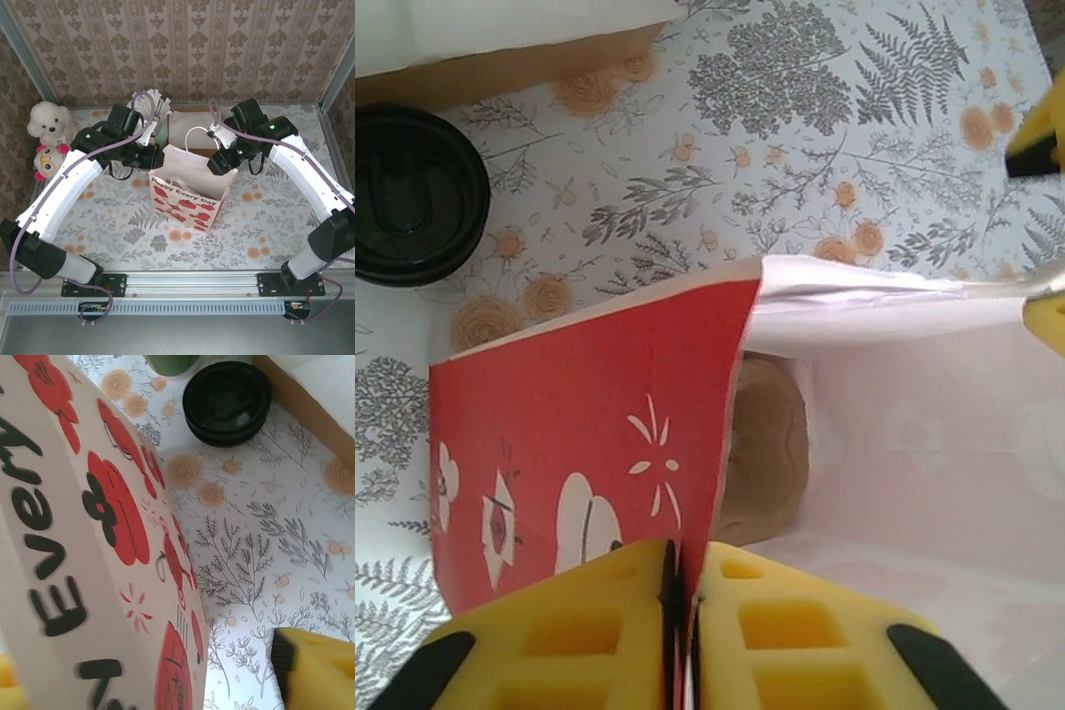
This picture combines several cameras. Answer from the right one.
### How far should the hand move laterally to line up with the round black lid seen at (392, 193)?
Close to 5.8 in left.

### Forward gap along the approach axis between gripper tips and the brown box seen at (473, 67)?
Close to 10.4 in.

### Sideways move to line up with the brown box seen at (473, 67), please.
Roughly 4.2 in left.

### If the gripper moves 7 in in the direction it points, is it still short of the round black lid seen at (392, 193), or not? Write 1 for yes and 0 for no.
1

